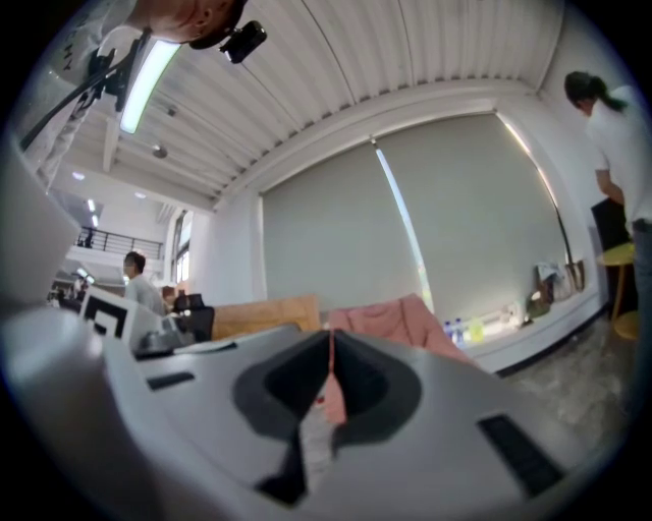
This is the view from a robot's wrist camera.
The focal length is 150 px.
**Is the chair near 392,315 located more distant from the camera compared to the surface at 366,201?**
no

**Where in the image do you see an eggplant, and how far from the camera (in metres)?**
I don't see any eggplant in this image.

